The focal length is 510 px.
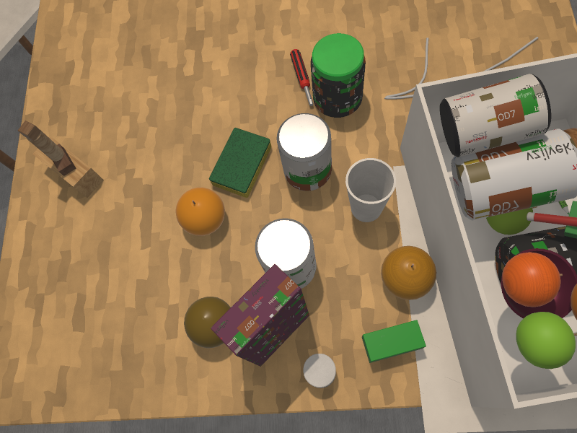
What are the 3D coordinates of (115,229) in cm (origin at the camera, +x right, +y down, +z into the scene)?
(-26.7, 2.1, 78.8)

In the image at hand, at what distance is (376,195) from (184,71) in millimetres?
395

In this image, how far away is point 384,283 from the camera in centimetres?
68.5

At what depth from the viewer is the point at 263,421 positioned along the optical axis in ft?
4.373

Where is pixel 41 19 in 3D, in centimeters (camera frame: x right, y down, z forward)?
(-45.5, -36.3, 94.3)

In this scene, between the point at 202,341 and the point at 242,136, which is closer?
the point at 202,341

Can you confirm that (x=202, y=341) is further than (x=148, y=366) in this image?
No

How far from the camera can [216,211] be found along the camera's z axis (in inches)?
28.63

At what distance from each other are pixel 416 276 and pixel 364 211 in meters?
0.111

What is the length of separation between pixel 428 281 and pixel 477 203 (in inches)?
4.61

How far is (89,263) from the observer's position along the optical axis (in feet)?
2.535

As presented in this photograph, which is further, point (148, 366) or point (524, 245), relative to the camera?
point (148, 366)

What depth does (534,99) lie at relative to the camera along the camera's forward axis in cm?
57.9

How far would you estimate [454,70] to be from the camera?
2.725 ft

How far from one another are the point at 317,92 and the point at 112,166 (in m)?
0.350

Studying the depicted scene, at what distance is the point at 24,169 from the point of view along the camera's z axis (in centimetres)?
83.8

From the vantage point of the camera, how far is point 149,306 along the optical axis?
742 mm
